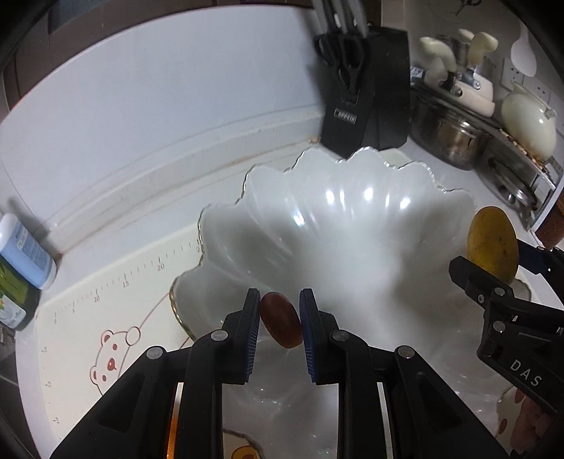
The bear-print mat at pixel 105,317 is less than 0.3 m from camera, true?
Yes.
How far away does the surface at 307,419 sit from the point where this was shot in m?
0.109 m.
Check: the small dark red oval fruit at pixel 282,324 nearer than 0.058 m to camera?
No.
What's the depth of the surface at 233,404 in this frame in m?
0.126 m.
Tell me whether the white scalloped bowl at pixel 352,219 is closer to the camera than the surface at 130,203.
Yes.
